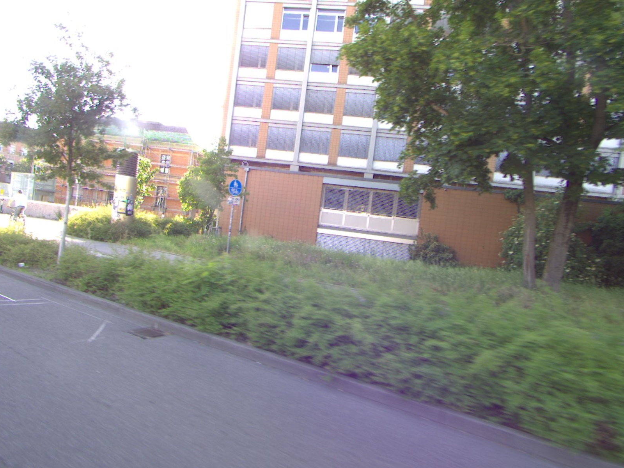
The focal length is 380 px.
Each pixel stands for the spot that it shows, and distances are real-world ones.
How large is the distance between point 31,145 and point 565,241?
14.5 m

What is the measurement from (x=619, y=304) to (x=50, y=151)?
618 inches

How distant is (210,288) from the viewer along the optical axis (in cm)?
580

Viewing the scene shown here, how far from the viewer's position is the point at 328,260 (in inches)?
590

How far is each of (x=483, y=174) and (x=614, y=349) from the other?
26.2ft

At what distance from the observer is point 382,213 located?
22940mm

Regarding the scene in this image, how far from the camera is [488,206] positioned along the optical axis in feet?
71.1

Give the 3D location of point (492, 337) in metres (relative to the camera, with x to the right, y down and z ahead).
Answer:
(1.99, 1.11, 4.32)

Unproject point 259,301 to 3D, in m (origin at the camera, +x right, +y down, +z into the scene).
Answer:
(-0.79, 0.97, 5.72)

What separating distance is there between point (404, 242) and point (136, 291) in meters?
18.2

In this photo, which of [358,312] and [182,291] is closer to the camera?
[358,312]

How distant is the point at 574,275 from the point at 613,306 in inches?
334

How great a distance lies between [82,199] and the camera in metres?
49.7

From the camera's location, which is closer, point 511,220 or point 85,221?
point 85,221

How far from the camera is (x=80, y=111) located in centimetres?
769

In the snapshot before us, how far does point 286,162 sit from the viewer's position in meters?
35.7

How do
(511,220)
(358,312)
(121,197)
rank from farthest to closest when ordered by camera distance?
(511,220)
(121,197)
(358,312)

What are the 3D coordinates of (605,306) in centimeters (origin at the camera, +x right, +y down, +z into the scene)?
(759, 182, 1025)

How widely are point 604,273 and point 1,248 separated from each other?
2313cm

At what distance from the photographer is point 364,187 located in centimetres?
2283

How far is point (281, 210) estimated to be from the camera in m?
23.6

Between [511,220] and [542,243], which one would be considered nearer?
[542,243]

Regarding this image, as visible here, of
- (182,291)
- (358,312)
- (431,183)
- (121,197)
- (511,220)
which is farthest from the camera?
(511,220)
